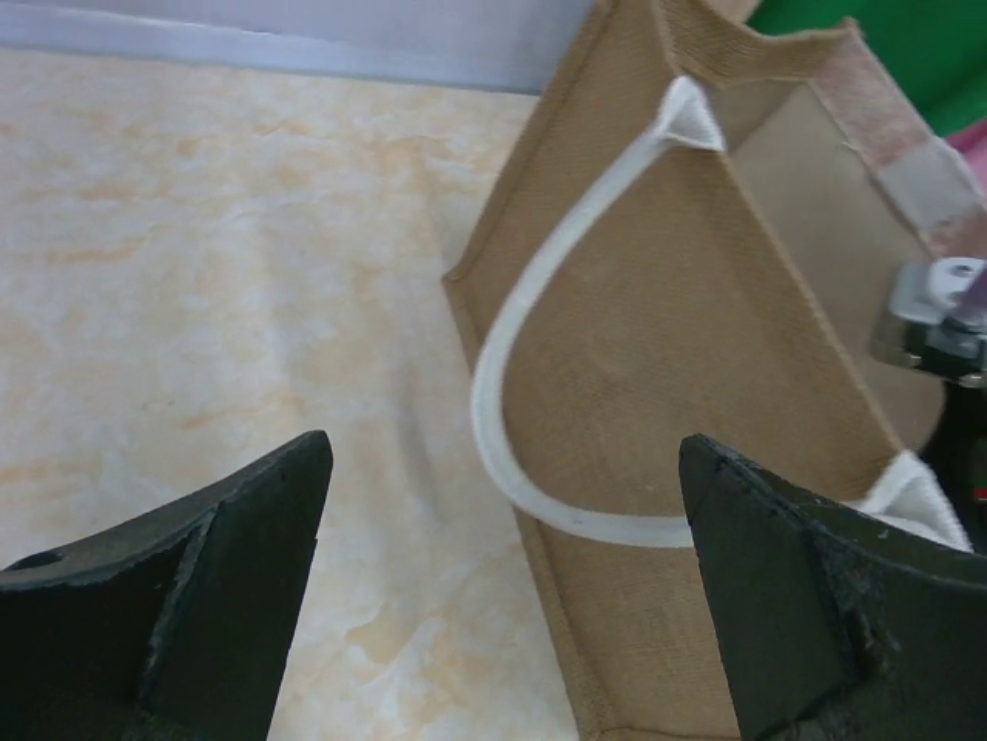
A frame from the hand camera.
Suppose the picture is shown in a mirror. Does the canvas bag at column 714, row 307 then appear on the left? Yes.
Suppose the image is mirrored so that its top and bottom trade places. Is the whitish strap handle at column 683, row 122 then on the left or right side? Right.
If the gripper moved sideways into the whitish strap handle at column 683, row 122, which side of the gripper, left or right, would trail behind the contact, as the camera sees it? Left.
